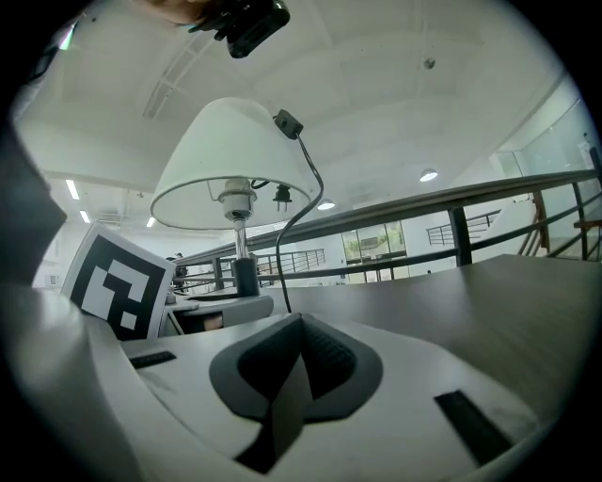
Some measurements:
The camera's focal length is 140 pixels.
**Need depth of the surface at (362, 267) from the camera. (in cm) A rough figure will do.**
53 cm.

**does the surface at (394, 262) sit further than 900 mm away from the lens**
No.

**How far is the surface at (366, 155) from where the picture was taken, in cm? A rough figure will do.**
326 cm.

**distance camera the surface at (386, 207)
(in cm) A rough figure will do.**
47 cm.

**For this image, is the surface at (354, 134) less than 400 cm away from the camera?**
Yes.

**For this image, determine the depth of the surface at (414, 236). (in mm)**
4242 mm.

